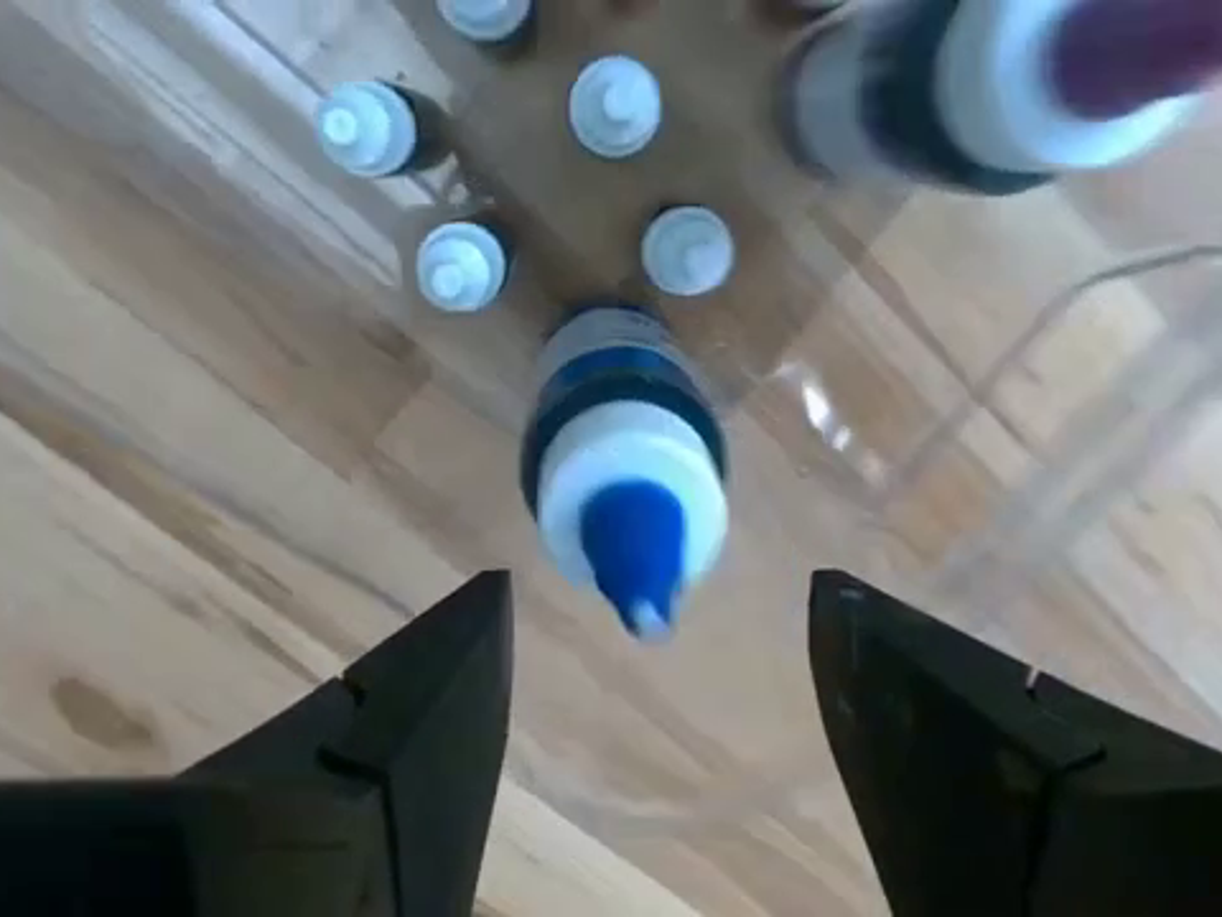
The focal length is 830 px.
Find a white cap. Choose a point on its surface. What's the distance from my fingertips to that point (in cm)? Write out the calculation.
Where the fingertips would meet: pixel (672, 602), depth ≈ 10.9 cm
White cap: pixel (614, 105), depth ≈ 15.0 cm
Forward = object depth − fingertip depth = 15.0 − 10.9 = 4.1 cm
Right of the fingertips ≈ -0.6 cm
Down from the fingertips ≈ -8.3 cm
Straight-line distance = √(forward² + right² + down²) = √(4.1² + (-0.6)² + (-8.3)²) = 9.3 cm
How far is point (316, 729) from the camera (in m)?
0.065
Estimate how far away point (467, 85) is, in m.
0.189
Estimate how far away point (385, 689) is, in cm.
7.2
